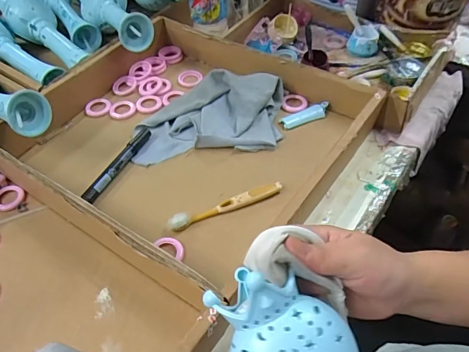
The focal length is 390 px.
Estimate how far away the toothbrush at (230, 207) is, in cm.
44.5
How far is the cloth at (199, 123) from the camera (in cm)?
51.1
